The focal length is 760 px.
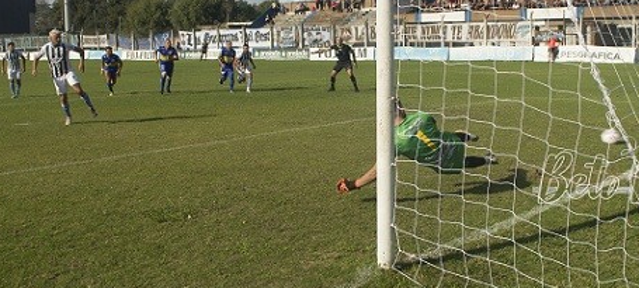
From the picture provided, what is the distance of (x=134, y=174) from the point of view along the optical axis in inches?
357

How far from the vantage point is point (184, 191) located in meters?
7.97

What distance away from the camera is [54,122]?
15360mm

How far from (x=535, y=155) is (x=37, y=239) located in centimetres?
615

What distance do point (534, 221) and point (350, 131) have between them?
264 inches

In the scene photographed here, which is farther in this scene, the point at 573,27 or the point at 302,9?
the point at 302,9

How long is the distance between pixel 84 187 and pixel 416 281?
4708 millimetres

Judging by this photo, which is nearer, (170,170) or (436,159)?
(436,159)

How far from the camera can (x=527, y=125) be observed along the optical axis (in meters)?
12.8

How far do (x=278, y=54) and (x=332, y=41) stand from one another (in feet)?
13.5

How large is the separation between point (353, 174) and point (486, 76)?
13.2 m

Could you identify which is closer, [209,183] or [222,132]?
[209,183]

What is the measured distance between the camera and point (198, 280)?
5.04 metres

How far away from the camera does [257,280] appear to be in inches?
197

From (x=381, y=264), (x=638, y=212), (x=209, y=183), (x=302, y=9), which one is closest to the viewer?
(x=381, y=264)

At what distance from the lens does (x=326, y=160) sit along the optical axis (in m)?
9.76

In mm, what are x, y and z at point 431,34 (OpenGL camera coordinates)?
(829, 808, -5600)

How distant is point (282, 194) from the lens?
7.71 meters

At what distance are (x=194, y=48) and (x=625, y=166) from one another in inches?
2073

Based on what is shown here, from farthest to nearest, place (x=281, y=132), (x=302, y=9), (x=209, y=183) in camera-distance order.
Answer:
(x=302, y=9)
(x=281, y=132)
(x=209, y=183)

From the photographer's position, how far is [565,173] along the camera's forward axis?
8704 millimetres

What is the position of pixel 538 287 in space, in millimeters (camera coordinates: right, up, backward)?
(1362, -891, -4690)

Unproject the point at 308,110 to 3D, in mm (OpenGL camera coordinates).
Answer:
(-239, 731, -16617)
